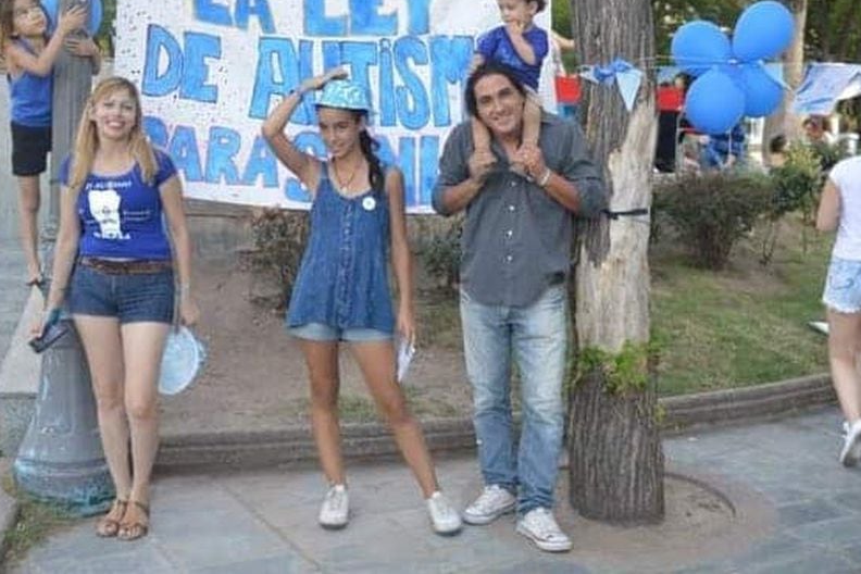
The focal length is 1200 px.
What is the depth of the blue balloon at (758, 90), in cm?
714.8
